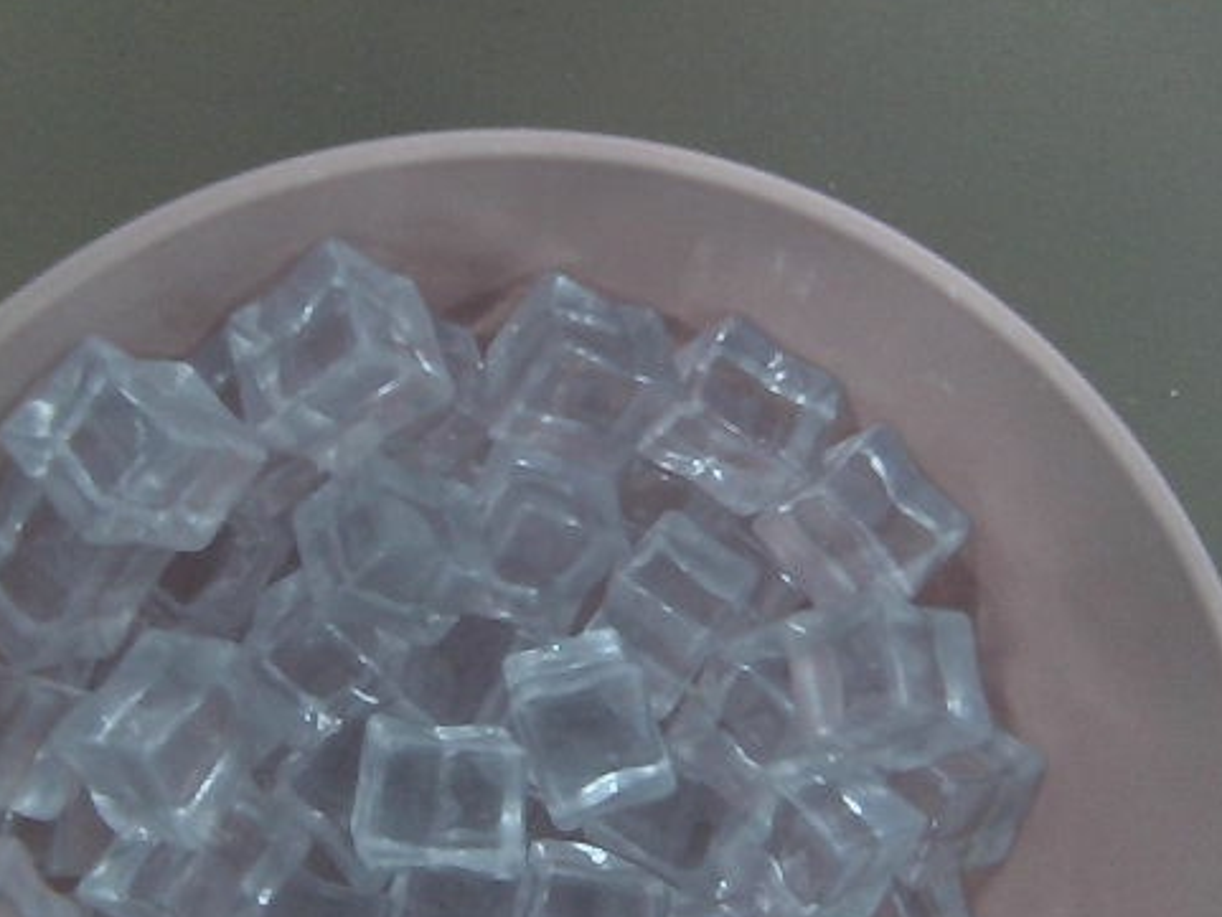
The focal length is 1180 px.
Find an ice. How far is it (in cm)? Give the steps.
Location: (130, 448)
Edges: (55, 372), (215, 531)
Apparent size = √((215 − 55)² + (531 − 372)²) = 226 px
True size ≈ 3.2 cm
Distance from the camera = focal length × true size ÷ apparent size = 1180 × 3.2 ÷ 226 = 16.7 cm
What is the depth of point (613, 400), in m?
0.194
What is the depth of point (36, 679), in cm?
18.0
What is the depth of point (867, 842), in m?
0.201
